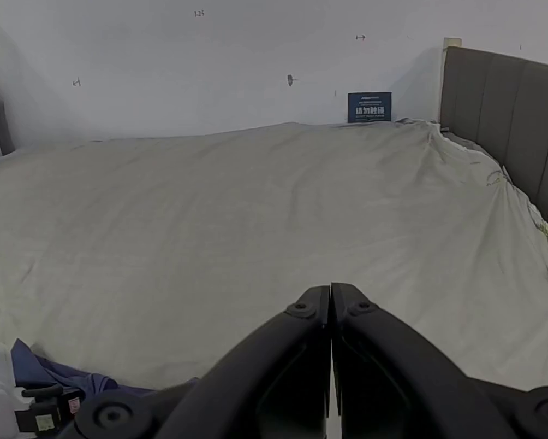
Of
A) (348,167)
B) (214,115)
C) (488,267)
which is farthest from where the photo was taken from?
(214,115)

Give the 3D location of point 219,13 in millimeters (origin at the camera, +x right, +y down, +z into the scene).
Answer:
(-236, -740, 976)

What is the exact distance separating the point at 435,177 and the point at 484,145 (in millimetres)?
214

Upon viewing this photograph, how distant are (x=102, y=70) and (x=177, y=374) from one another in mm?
1263

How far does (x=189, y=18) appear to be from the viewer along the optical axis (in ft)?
3.254

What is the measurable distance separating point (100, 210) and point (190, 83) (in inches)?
26.26

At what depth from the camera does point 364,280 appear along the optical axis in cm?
46.6

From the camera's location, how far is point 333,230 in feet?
1.884

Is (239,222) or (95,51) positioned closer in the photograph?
(239,222)

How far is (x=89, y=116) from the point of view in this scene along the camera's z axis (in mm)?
1243

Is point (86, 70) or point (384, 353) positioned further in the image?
point (86, 70)

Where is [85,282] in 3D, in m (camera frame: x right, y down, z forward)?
(-0.348, 0.129, 0.515)

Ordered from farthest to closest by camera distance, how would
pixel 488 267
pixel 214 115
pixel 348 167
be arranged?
pixel 214 115 → pixel 348 167 → pixel 488 267

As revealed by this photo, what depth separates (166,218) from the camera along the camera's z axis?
0.670 meters

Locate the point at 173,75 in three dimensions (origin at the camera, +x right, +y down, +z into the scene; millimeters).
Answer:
(-424, -545, 1120)

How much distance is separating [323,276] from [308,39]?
0.907 m

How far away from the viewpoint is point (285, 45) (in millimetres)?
1024

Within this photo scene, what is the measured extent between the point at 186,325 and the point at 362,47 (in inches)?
42.01

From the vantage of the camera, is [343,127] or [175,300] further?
[343,127]

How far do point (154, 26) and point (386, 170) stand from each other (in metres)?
1.031

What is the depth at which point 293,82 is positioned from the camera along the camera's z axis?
1.099 m

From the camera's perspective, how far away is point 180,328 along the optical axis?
438 mm

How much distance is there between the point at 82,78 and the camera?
3.780 feet
